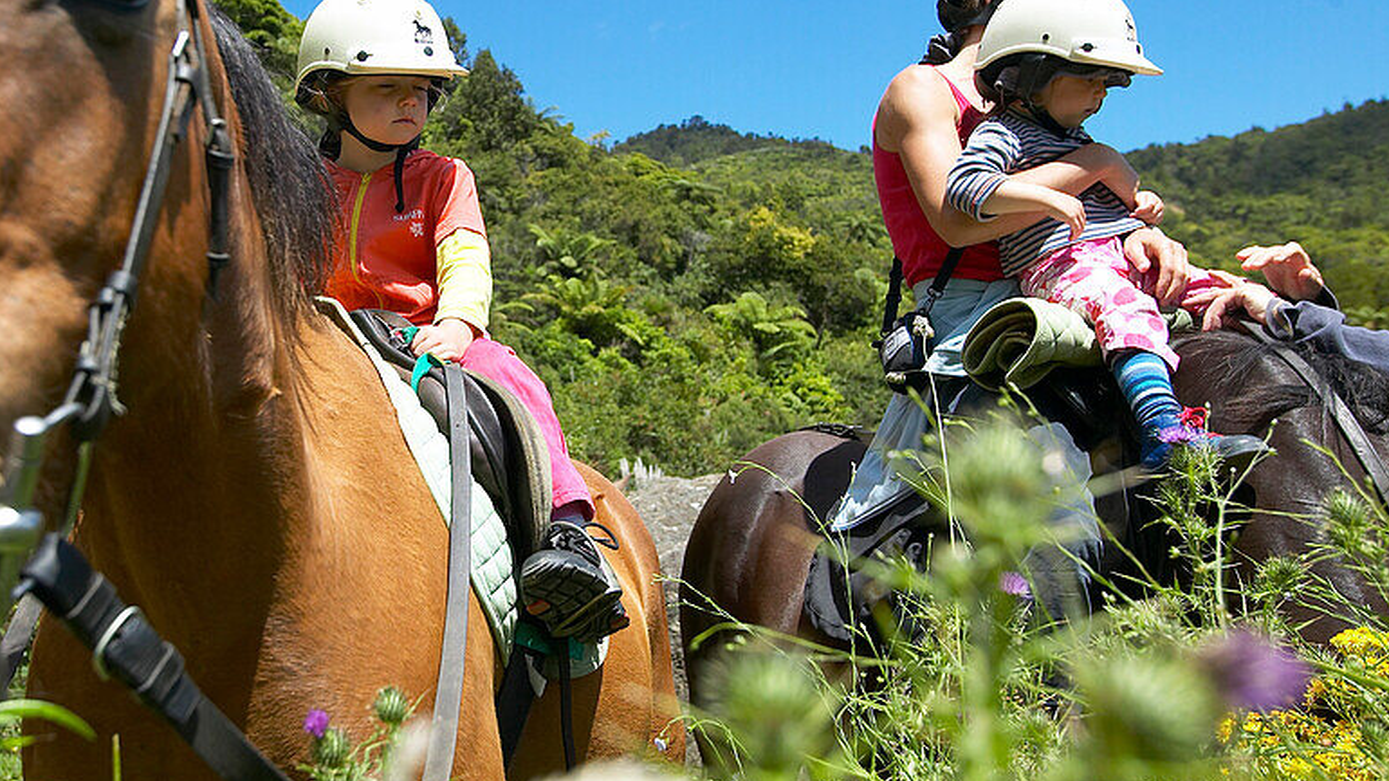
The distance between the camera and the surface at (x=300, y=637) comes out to 1.29 m.
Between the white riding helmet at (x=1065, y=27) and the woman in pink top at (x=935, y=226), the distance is 0.34 m.
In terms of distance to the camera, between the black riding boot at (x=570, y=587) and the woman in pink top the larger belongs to the woman in pink top.
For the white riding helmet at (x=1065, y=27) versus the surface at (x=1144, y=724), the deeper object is the white riding helmet at (x=1065, y=27).
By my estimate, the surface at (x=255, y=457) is 1.25 m from the camera.
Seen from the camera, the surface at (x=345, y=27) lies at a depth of 2.22 m.
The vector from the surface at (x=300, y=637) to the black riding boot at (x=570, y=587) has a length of 0.45 m.
